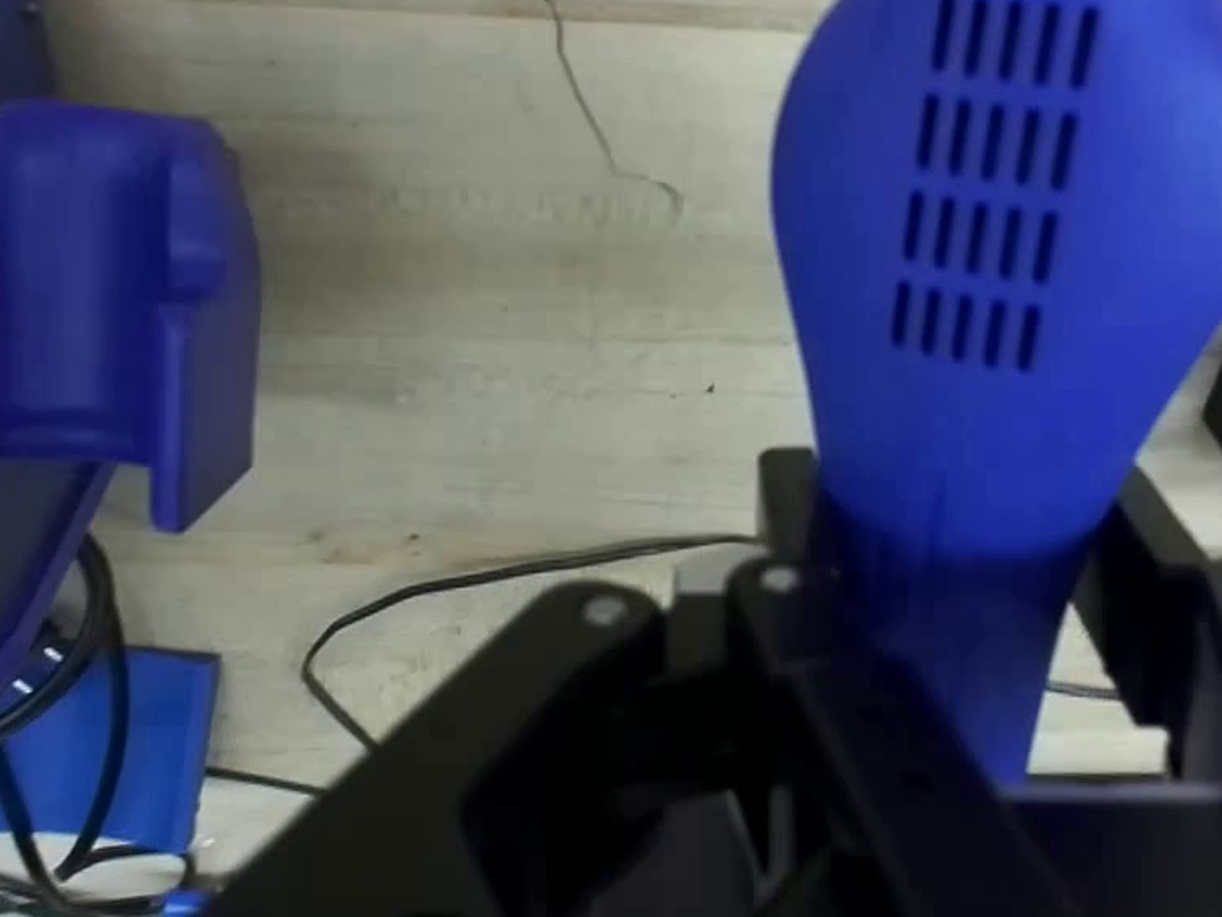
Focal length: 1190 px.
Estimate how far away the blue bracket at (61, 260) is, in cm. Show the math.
Real size ≈ 6.0 cm
Edge pixels: (45, 457), (75, 106)
Size in pixels = √((75 - 45)² + (457 - 106)²) = 352 px
Distance from the camera = focal length · real size / size in pixels = 1190 · 6.0 / 352 = 20.3 cm
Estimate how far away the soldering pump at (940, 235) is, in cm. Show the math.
Real size ≈ 5.3 cm
Edge pixels: (771, 158), (1200, 355)
Size in pixels = √((1200 - 771)² + (355 - 158)²) = 472 px
Distance from the camera = focal length · real size / size in pixels = 1190 · 5.3 / 472 = 13.4 cm
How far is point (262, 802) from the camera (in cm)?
45.1
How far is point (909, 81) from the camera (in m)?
0.122
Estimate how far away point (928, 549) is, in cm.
14.4
